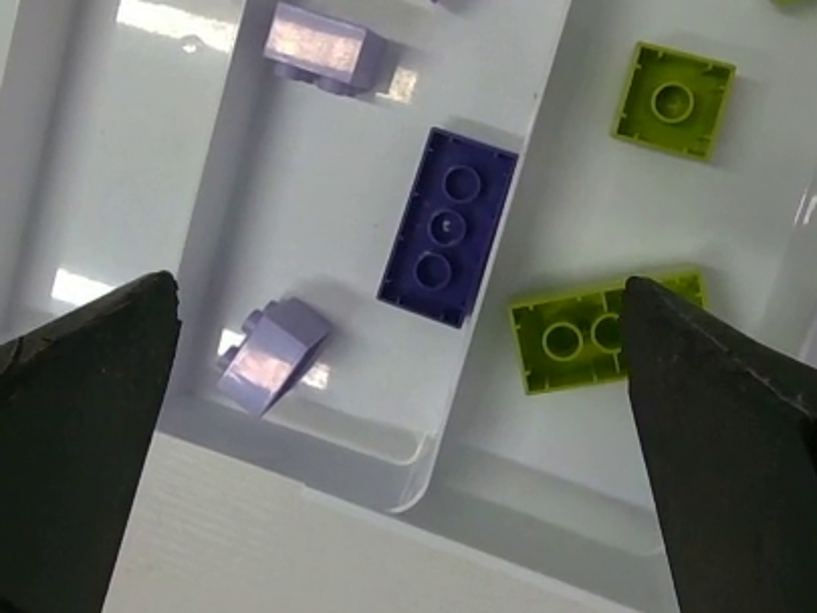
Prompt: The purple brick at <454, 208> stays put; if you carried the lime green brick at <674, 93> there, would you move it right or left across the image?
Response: left

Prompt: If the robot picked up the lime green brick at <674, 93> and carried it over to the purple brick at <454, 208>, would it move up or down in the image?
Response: down

